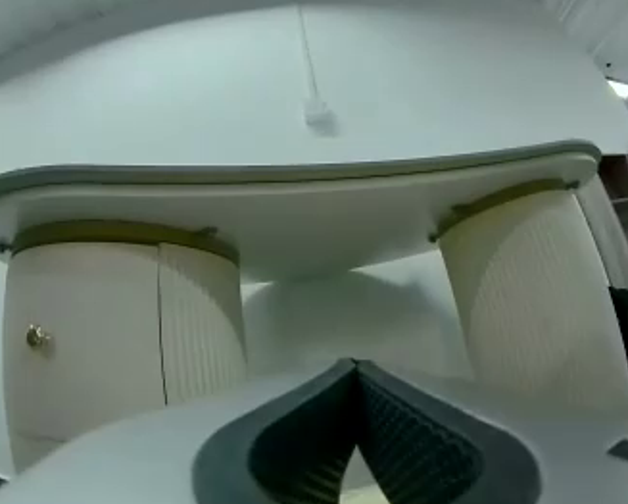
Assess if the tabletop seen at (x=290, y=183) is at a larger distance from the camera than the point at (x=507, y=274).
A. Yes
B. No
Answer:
B
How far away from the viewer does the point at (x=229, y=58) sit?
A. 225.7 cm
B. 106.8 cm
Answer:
B
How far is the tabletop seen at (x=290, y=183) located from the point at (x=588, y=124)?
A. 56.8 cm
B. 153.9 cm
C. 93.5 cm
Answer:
B
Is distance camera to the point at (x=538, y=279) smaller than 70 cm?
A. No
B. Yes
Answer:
B
